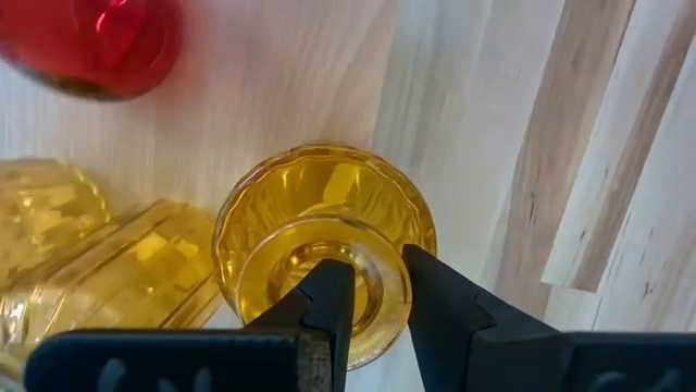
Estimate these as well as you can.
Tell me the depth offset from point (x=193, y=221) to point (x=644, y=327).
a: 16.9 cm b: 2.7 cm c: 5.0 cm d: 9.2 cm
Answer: d
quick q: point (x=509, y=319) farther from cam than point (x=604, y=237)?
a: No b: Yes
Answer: a
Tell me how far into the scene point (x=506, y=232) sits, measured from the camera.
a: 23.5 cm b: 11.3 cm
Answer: a
